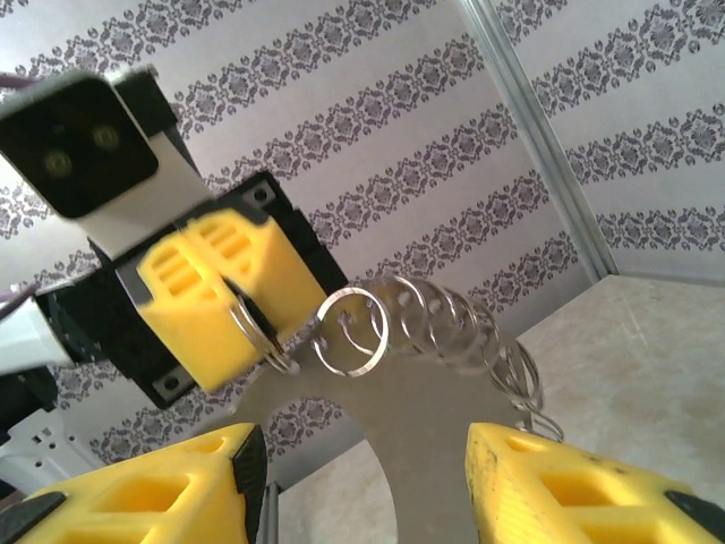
Hey, which is nearer the camera, the point at (677, 380) or the point at (496, 319)? Tell me briefly.
Answer:
The point at (677, 380) is closer to the camera.
Please identify which of the point at (534, 128) and the point at (112, 68) is nearest the camera. Tell me briefly.
Answer:
The point at (112, 68) is closer.
The point at (142, 204) vs the point at (459, 289): is the first one farther from the camera? Write 1 for yes and 0 for no.
Answer:
0
